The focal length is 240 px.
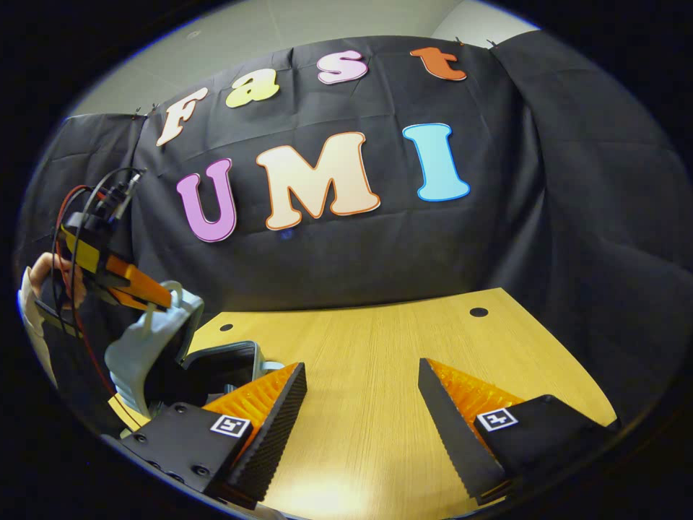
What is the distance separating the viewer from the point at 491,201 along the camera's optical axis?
681 millimetres

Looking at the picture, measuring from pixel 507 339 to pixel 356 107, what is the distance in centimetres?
97.2

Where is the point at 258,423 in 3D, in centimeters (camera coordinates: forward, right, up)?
(7.3, -4.1, -8.1)

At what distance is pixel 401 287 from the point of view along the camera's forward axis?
79.0 cm

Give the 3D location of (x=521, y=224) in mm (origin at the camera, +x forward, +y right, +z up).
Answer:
(699, 672, 165)

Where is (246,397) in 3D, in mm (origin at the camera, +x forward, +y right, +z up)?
(96, -56, -83)

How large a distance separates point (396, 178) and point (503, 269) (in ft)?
1.867

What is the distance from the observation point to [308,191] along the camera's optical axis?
2.405ft

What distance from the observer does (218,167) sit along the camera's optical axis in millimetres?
698

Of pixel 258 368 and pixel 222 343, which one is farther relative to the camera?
pixel 222 343

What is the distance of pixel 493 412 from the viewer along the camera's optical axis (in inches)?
2.45

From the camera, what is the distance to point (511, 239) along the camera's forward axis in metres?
0.725

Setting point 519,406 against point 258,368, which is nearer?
point 519,406

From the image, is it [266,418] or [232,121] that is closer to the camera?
[266,418]

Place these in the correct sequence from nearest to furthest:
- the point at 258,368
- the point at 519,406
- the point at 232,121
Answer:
1. the point at 519,406
2. the point at 258,368
3. the point at 232,121

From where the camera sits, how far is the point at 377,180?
2.342ft

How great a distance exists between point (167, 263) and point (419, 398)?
44.22 inches

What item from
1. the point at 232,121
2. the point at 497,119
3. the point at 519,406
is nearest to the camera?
the point at 519,406

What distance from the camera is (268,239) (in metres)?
0.778

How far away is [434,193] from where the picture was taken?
702 millimetres

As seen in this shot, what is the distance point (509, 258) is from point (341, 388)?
787 mm

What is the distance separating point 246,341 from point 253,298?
1.156 ft

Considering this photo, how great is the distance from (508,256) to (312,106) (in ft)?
3.264
